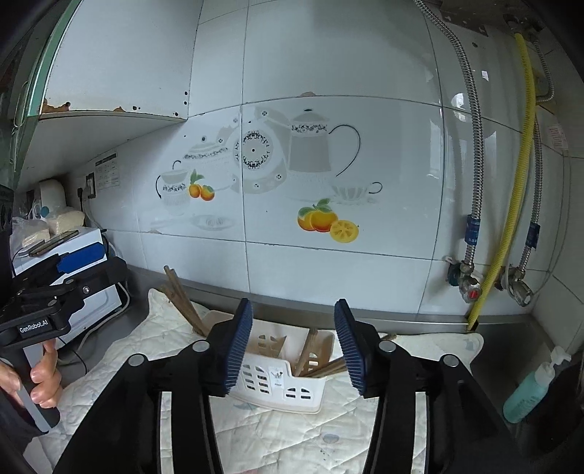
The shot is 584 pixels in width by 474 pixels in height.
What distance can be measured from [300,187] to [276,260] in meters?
0.139

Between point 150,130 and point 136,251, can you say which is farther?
point 136,251

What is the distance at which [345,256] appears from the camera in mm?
365

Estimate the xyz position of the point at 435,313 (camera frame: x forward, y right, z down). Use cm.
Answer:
(34.6, 27.0, 12.2)

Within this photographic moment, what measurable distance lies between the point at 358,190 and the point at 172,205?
1.237 feet

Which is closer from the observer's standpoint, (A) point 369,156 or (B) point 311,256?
(A) point 369,156

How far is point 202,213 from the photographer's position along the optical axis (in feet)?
1.371

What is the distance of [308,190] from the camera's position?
34.6 cm

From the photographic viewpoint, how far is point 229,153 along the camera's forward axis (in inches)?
14.23

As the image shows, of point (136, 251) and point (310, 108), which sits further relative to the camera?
point (136, 251)

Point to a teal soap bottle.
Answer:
[533,388]

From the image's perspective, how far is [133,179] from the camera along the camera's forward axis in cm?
45.1

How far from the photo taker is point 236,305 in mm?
434

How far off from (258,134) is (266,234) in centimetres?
17.5

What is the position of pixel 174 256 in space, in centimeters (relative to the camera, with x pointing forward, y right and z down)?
(48.4, -27.9, 2.0)

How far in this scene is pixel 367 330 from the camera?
92mm

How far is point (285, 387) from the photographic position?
270 millimetres

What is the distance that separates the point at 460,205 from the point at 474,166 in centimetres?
7.2
